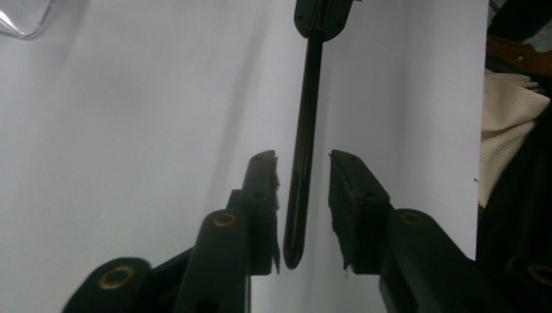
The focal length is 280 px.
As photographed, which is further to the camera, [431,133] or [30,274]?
[431,133]

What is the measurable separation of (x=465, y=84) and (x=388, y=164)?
8.4cm

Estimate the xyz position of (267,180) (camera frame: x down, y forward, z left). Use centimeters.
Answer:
(0.7, 8.9, 0.3)

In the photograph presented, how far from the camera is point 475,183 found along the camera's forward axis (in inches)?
7.01

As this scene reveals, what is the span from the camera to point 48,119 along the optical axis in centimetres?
17.1

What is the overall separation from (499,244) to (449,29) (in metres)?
0.173

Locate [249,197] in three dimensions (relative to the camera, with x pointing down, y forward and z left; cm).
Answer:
(1.1, 8.0, 0.8)

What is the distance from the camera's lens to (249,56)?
18.9 centimetres

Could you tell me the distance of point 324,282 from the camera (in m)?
0.159

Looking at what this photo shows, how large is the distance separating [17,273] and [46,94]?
104mm

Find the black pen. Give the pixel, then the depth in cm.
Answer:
(300, 189), 10.4 cm

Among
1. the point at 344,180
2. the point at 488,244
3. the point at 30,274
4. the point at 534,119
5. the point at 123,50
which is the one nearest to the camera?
the point at 344,180

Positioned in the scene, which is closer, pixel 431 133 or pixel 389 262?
pixel 389 262

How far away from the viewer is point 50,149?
6.56 inches

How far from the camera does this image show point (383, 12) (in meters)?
0.205

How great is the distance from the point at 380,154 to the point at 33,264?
208 millimetres

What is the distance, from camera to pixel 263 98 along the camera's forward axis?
183 mm

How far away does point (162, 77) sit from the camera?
0.182m
